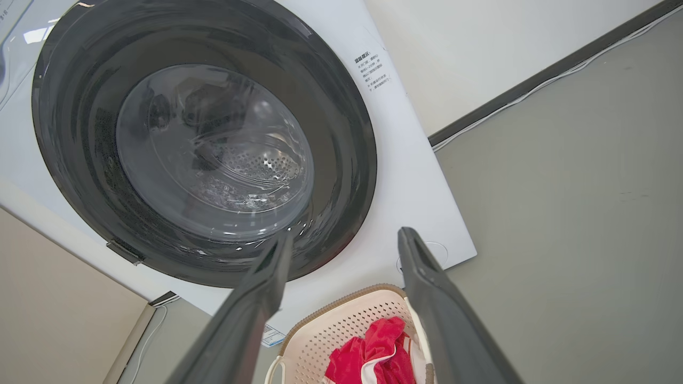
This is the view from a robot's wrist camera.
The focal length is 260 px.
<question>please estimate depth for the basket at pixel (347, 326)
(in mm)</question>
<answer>around 586 millimetres</answer>
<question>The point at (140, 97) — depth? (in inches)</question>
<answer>around 14.9 inches</answer>
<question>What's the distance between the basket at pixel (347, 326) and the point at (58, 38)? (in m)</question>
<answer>around 0.663 metres</answer>
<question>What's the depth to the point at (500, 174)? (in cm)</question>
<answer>around 73.0 centimetres</answer>
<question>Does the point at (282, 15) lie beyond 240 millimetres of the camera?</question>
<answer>yes</answer>
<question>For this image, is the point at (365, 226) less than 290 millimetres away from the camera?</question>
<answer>no</answer>
